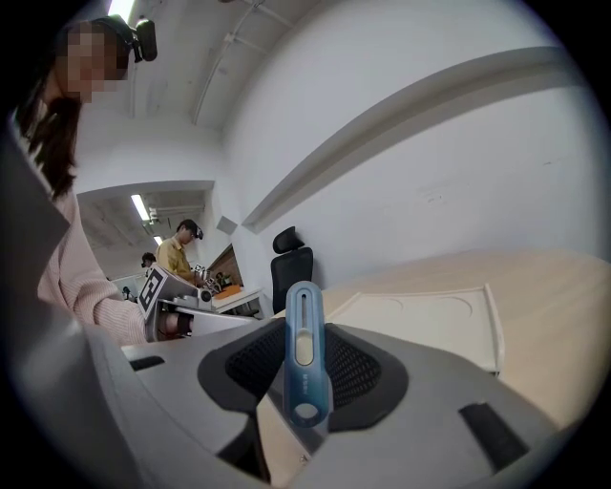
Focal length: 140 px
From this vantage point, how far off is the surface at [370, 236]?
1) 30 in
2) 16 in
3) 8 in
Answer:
1
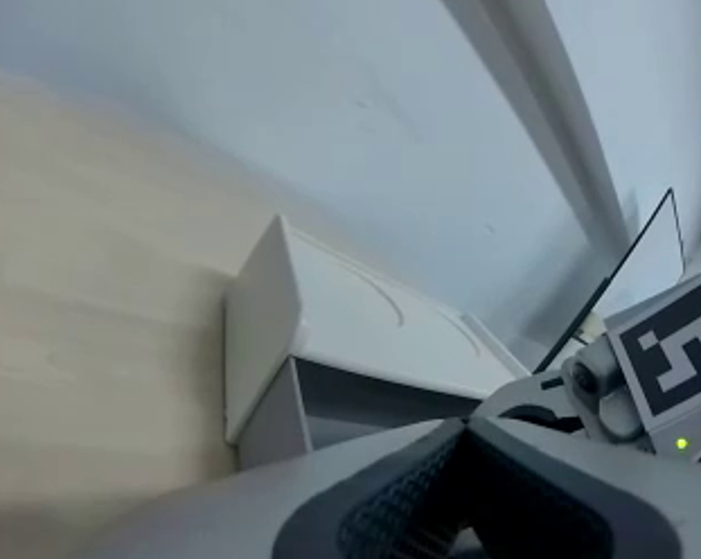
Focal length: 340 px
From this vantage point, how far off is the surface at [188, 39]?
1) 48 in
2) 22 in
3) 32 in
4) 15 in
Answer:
2
